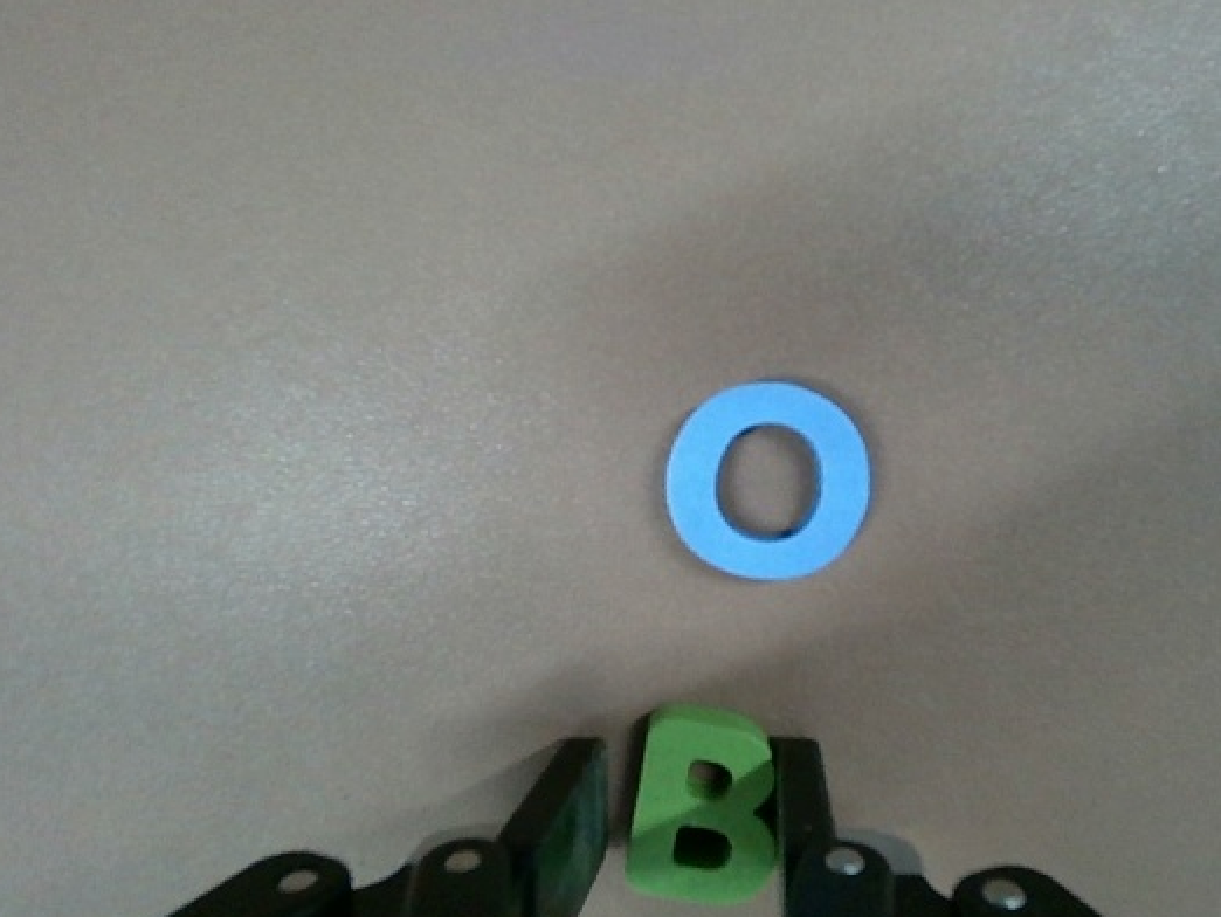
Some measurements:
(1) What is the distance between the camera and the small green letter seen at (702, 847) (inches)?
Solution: 6.0in
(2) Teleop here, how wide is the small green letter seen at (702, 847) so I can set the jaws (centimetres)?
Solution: 2.0cm
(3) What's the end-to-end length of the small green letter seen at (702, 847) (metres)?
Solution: 0.031m
